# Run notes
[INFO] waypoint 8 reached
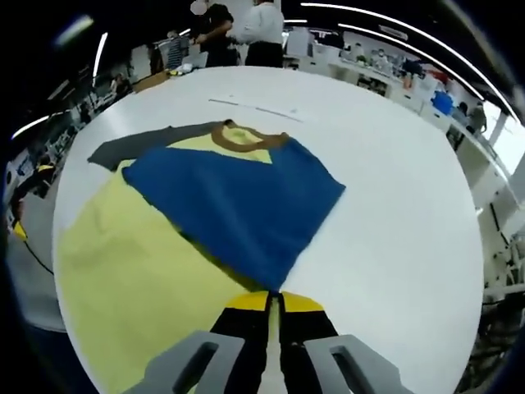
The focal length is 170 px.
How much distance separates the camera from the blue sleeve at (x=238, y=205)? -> 171 mm
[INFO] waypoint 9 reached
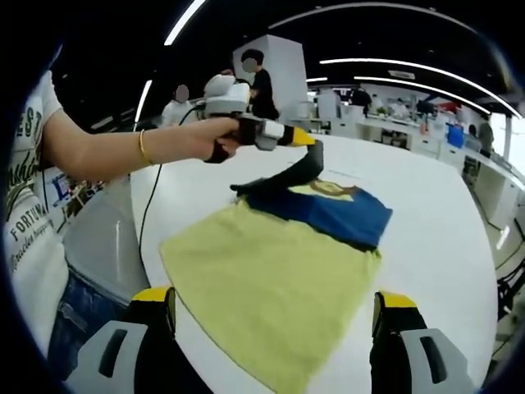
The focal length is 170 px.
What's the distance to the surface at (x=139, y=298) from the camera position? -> 71 mm
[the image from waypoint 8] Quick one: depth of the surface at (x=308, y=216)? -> 167 mm
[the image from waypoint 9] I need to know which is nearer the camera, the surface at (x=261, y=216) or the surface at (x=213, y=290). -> the surface at (x=213, y=290)
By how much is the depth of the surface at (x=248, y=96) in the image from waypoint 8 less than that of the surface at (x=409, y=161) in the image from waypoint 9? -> 195 mm
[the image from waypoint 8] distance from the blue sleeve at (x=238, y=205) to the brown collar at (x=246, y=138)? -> 129 mm
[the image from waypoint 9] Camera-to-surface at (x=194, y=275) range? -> 249 mm
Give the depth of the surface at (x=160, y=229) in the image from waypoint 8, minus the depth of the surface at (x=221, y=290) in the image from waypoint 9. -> -68 mm
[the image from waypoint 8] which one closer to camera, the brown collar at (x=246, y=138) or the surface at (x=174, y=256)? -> the surface at (x=174, y=256)
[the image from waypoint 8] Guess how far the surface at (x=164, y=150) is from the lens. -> 234 mm
